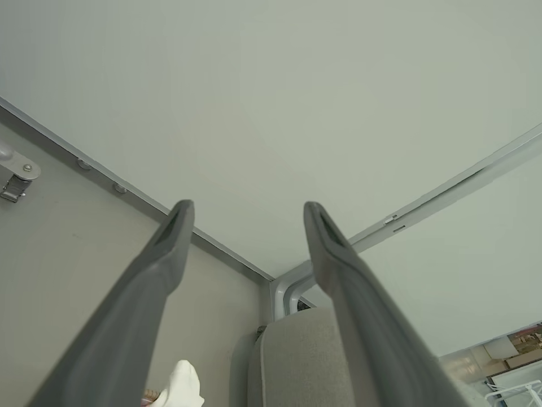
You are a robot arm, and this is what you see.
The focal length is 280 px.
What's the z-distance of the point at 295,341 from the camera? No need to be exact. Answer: That's 23 in.
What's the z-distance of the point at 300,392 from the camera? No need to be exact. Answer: That's 20 in.
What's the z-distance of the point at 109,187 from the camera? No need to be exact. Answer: That's 26 in.
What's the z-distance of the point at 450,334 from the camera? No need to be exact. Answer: That's 46 in.
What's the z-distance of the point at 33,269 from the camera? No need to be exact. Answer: That's 17 in.
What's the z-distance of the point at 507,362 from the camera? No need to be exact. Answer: That's 138 in.
